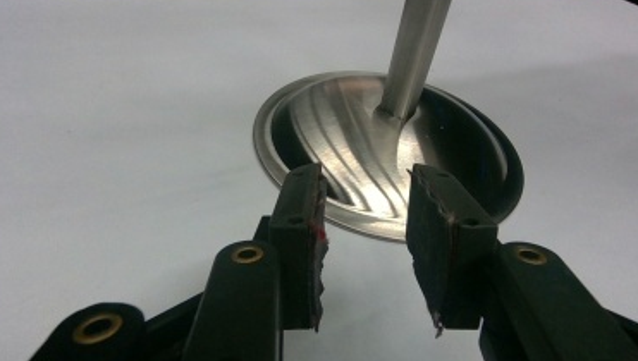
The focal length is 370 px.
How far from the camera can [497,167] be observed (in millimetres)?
195

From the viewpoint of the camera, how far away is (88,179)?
16.4cm

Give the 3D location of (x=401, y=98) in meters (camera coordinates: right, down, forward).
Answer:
(0.041, -0.041, 0.185)

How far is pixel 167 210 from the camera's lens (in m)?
0.156

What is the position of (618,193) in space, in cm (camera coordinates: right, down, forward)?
(16.4, 0.7, 19.7)

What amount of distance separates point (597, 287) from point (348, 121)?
0.452 feet

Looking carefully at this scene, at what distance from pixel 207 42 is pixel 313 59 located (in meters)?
0.079

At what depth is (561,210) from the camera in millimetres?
181

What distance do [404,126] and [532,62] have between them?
7.45 inches

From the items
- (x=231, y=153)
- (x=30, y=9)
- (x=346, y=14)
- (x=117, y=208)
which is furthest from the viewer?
(x=346, y=14)

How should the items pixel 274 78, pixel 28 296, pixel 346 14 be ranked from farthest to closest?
pixel 346 14 > pixel 274 78 > pixel 28 296

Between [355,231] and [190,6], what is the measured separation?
0.877ft

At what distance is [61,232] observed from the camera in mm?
142

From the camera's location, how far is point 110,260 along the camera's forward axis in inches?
5.35

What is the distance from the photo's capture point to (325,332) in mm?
124

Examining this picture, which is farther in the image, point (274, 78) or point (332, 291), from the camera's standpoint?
point (274, 78)

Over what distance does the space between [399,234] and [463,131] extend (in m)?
0.093

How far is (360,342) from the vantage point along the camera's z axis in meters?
0.122

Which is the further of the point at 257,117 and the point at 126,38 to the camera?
the point at 126,38

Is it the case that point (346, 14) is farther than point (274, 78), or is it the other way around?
point (346, 14)

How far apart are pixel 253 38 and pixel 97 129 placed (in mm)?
142

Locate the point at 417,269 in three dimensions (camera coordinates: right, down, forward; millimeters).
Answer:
(26, 23, 98)

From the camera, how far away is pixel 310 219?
0.076 m
